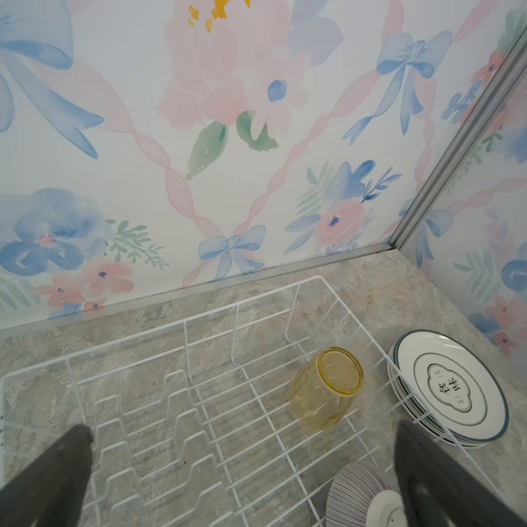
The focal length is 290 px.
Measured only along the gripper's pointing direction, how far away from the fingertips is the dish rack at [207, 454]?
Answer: 19.1 centimeters
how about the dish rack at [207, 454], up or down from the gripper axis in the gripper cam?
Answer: down
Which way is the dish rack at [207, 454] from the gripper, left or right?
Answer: left
